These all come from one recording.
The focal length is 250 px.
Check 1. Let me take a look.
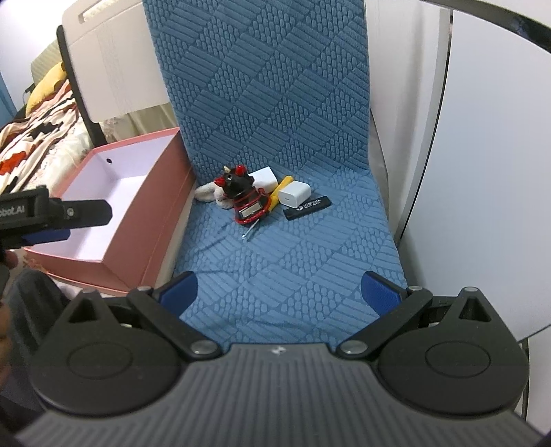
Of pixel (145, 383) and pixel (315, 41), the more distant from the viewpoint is pixel (315, 41).
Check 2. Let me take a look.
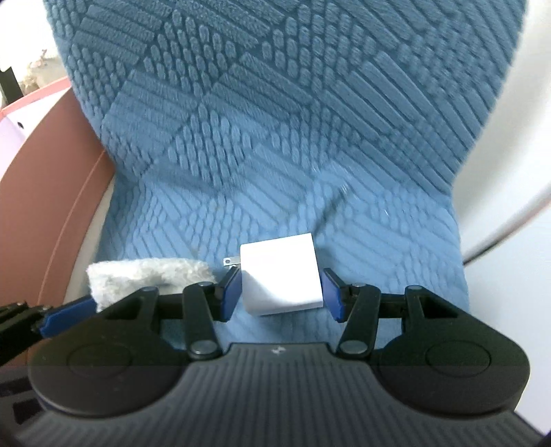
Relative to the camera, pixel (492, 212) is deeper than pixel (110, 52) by 12.1 centimeters.
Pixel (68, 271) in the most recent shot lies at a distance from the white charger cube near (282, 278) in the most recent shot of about 21.6 centimeters.
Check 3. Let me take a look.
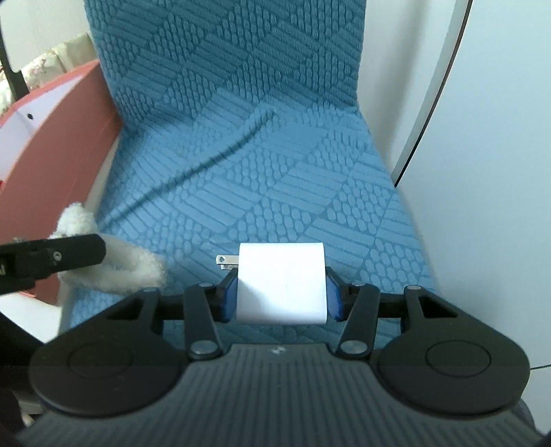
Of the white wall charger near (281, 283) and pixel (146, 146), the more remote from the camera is pixel (146, 146).
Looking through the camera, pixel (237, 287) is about 12.6 centimeters away.
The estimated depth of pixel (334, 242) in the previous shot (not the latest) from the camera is 20.2 centimeters.
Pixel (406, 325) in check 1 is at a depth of 6.3 centimeters.
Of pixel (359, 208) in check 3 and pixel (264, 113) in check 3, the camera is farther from pixel (264, 113) in check 3.
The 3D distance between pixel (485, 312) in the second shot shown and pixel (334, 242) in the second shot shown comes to 28.4 centimeters.
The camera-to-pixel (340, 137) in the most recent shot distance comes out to 31.2 centimeters.
